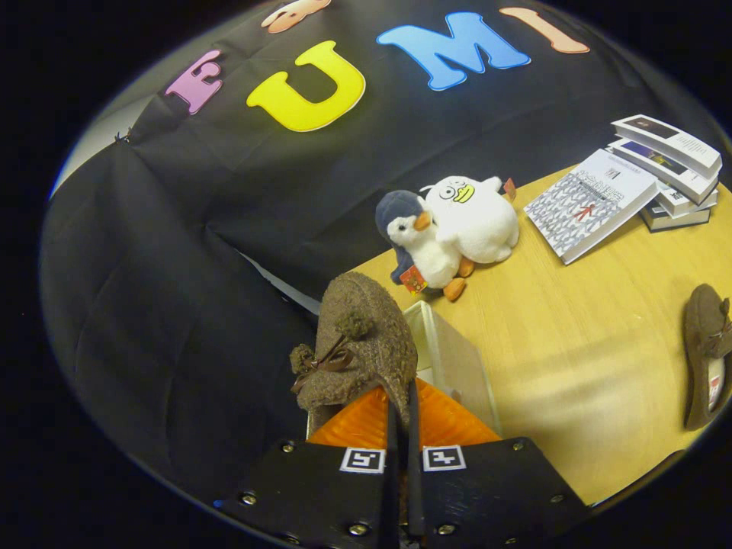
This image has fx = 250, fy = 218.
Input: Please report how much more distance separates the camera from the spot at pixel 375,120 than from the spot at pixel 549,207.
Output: about 0.193 meters
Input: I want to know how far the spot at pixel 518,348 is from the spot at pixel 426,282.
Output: about 0.211 meters
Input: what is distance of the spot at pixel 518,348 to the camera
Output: about 0.305 meters
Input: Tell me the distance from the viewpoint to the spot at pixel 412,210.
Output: about 0.389 meters
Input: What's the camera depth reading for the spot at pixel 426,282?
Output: about 0.444 meters
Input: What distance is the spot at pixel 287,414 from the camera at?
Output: about 0.703 meters
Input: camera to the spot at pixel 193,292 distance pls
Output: about 0.661 meters
